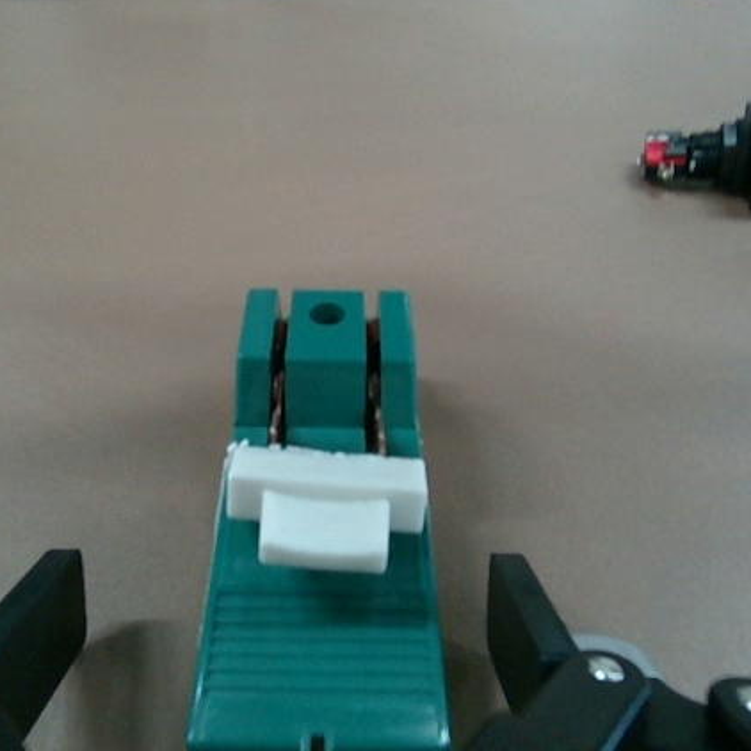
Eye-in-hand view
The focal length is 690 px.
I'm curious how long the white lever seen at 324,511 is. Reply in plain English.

The length of the white lever seen at 324,511 is about 3.7 cm.

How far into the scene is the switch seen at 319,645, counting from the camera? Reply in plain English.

The switch seen at 319,645 sits 12.0 cm from the camera.

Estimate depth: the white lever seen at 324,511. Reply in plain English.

In this image, the depth of the white lever seen at 324,511 is roughly 12.5 cm.

